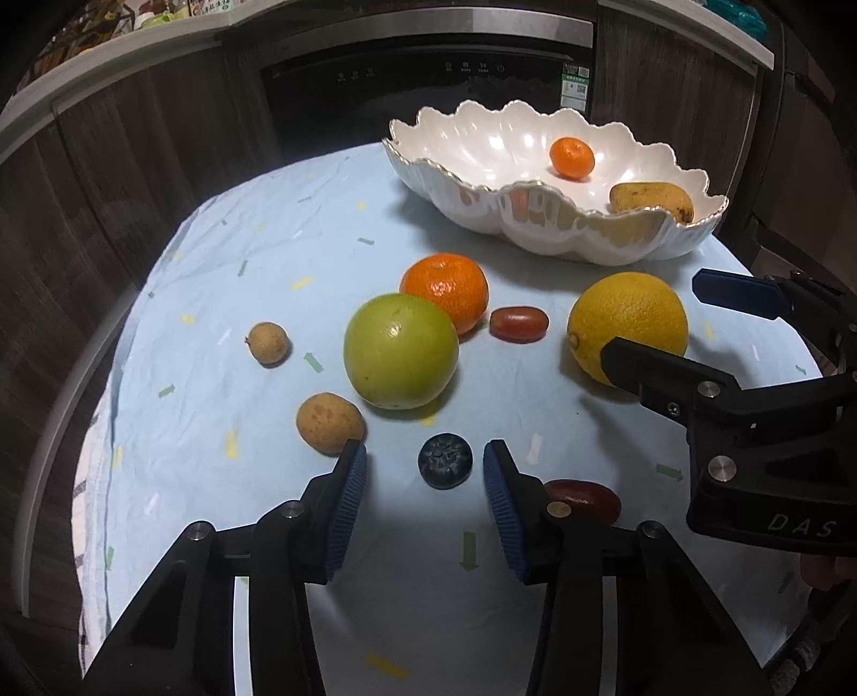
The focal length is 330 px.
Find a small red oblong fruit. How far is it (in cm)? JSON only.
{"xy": [519, 323], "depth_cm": 16.0}
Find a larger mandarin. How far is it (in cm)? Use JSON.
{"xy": [444, 292], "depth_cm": 15.1}
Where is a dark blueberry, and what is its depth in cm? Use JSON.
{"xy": [444, 460], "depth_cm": 12.0}
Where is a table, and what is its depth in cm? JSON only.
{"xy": [257, 251], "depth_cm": 23.3}
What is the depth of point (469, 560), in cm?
10.4
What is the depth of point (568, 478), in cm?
12.1
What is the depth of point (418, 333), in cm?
12.2
